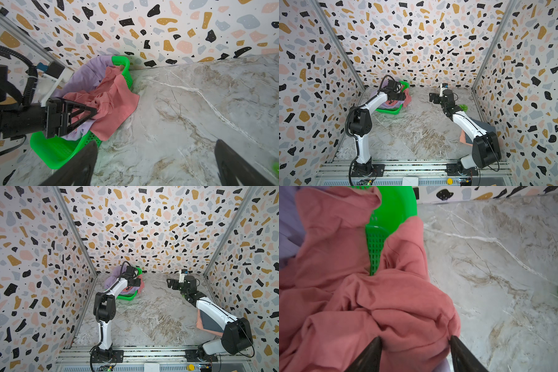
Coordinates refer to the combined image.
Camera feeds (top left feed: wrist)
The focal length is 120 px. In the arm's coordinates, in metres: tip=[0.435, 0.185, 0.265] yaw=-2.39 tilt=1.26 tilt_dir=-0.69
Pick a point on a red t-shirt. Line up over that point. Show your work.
Red t-shirt: pixel (115, 112)
Spot straight below the gripper: (197, 181)
Offset right in the picture ~ -0.202 m
Offset up in the picture ~ 0.157 m
Picture right, in the arm's axes = (cos(yaw), sin(yaw)) = (cos(-2.39), sin(-2.39)) = (-0.731, -0.683)
Picture up, in the arm's axes = (-sin(yaw), cos(yaw)) = (0.683, -0.731)
Move = offset right * picture right + offset up * picture up = -0.202 * (-0.731, -0.683) + 0.157 * (0.683, -0.731) = (0.255, 0.023) m
Goal = tip + move = (0.435, 0.185) + (0.255, 0.023) = (0.690, 0.208) m
Distance to move = sqrt(0.255**2 + 0.023**2) = 0.256 m
Lined up before moving (within 0.02 m)? 0.256 >= 0.02, so no
